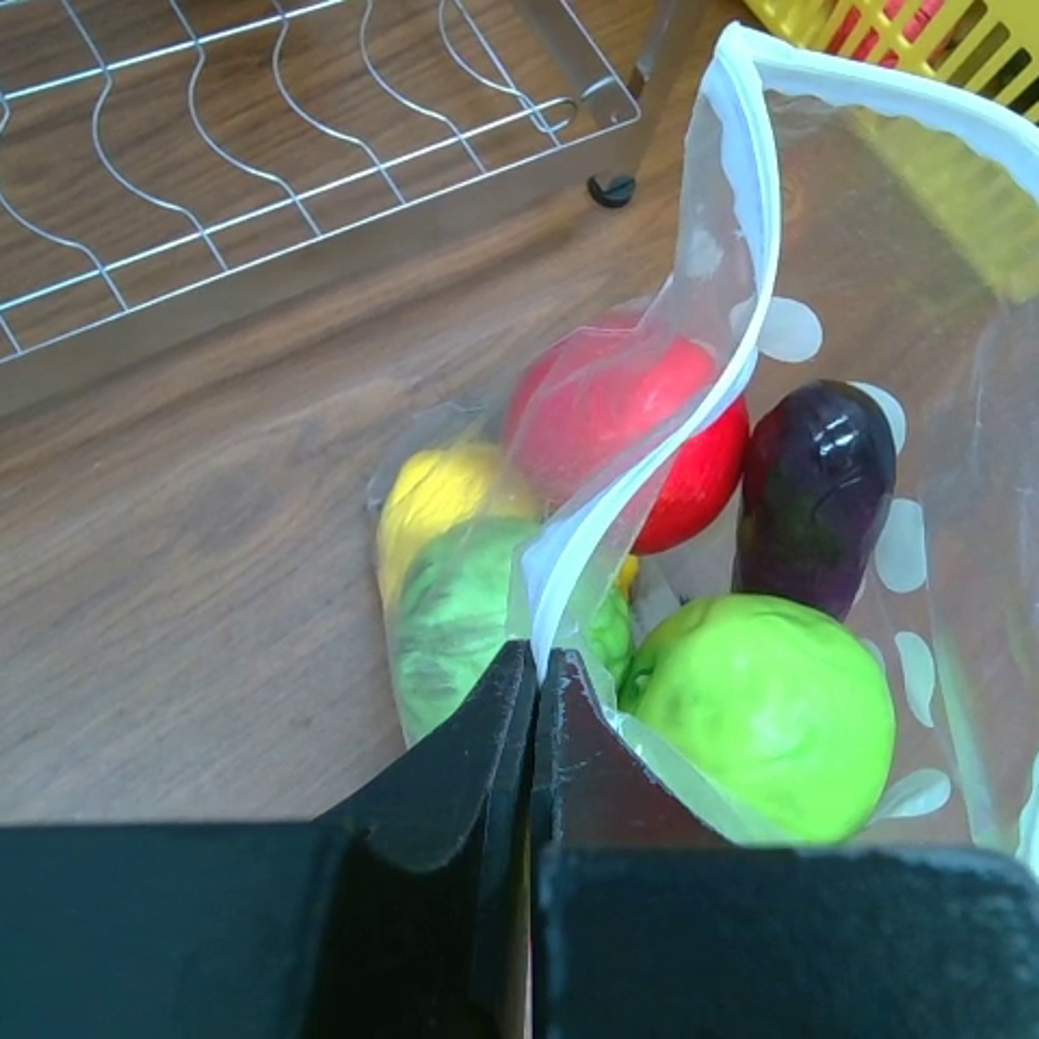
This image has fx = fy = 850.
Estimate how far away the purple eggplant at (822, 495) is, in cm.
25.5
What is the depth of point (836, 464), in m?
0.245
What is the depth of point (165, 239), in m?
0.360
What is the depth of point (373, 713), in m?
0.335
